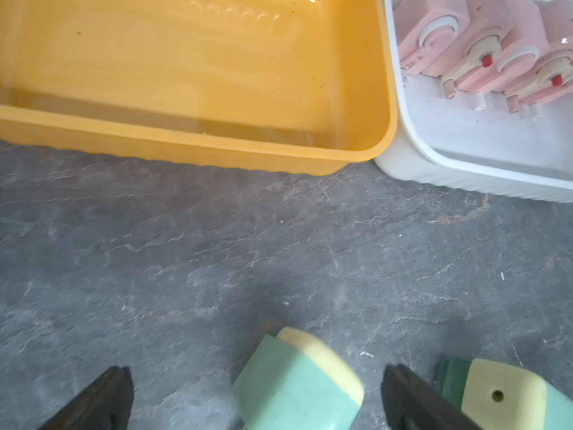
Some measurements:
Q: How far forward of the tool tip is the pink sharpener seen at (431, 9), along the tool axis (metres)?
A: Approximately 0.271 m
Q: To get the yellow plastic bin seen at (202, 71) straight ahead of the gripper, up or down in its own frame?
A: Up
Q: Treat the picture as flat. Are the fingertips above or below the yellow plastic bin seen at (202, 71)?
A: Below
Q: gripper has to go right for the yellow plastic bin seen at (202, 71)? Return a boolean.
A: False
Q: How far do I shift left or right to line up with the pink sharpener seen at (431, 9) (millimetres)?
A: Right by 178 mm
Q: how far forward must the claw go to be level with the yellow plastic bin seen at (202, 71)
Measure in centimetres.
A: Approximately 24.8 cm
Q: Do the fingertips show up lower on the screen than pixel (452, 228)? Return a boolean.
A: True
